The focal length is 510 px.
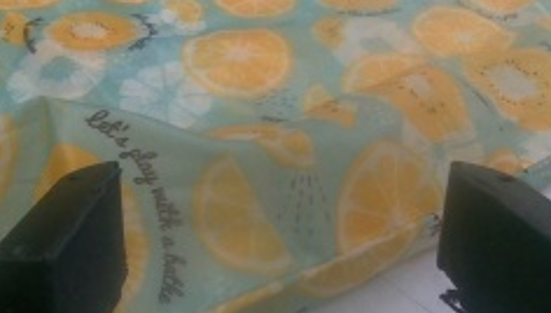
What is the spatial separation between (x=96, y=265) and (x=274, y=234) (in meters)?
0.063

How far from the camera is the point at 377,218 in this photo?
0.152m

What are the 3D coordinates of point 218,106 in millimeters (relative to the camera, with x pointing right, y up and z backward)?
(-26, 22, -227)

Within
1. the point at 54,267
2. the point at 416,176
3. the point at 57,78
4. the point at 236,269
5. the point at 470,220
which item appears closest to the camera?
the point at 54,267

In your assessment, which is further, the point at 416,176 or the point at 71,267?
the point at 416,176

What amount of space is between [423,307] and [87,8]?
226 millimetres

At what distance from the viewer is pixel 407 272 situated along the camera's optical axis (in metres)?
0.187

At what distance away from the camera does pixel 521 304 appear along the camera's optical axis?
80 millimetres

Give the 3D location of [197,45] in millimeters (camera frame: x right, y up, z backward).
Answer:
(-39, 55, -252)

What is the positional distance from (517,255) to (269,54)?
0.609ft

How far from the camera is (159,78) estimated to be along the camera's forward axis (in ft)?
0.771

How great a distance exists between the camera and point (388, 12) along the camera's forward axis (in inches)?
10.99

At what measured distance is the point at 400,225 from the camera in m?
0.155

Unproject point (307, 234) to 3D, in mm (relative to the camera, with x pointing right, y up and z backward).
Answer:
(8, -22, -140)

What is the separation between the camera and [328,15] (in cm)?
28.0

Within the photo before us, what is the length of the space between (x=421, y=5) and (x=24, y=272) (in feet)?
0.878

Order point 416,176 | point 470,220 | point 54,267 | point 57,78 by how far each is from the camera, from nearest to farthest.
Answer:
point 54,267 < point 470,220 < point 416,176 < point 57,78

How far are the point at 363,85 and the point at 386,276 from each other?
92mm

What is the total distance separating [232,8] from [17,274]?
0.242 m

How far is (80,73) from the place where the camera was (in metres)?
0.232

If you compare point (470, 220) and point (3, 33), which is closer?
point (470, 220)

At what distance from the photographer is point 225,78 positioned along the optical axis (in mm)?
238

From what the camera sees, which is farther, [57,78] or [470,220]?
[57,78]
